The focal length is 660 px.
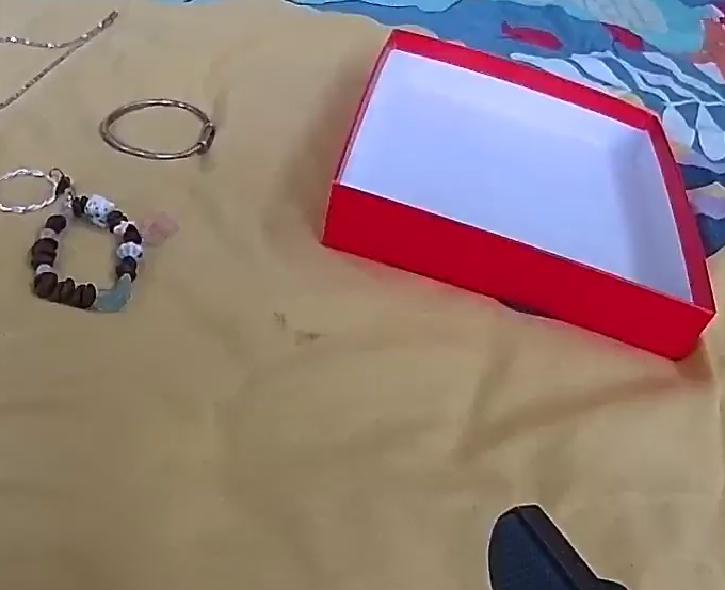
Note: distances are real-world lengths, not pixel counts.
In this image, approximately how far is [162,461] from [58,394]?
0.052 m

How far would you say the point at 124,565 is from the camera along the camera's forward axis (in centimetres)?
19.2

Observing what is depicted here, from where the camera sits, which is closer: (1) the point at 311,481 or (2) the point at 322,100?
(1) the point at 311,481

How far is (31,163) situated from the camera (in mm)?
336

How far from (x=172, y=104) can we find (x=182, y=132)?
3.5 cm

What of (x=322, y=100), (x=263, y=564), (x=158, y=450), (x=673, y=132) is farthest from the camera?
(x=673, y=132)

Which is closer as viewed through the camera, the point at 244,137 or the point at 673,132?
the point at 244,137

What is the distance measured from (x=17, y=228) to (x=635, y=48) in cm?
62.8

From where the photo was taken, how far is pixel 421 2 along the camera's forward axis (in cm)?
59.5

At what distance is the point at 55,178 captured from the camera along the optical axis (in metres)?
0.330

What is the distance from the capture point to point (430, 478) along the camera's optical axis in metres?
0.242

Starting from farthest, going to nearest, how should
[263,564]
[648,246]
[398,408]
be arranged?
1. [648,246]
2. [398,408]
3. [263,564]

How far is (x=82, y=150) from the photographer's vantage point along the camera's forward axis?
13.88 inches

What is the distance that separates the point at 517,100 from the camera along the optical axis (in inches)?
17.83

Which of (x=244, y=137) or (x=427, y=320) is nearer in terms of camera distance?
(x=427, y=320)

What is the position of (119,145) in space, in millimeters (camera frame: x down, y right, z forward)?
(-90, -140, 362)

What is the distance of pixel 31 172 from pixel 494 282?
0.253 meters

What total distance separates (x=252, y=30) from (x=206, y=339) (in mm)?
317

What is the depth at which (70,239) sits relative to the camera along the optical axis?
295mm

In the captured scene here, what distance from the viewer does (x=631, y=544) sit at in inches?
9.13

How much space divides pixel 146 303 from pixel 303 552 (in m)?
0.130

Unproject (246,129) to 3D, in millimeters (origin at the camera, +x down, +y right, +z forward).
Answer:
(-101, -68, 389)

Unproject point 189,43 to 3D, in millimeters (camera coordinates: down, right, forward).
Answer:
(-191, -123, 459)
